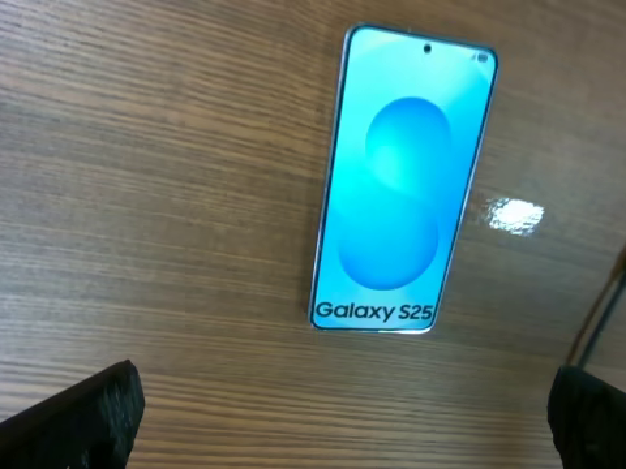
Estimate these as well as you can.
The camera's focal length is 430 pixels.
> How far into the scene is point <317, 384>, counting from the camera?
9.5 inches.
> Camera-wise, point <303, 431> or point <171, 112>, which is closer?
Point <171, 112>.
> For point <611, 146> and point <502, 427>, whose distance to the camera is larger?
Point <502, 427>.
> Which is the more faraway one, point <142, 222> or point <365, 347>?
Point <365, 347>.
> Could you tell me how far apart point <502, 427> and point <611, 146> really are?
7.6 inches.
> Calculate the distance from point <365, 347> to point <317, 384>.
1.4 inches.
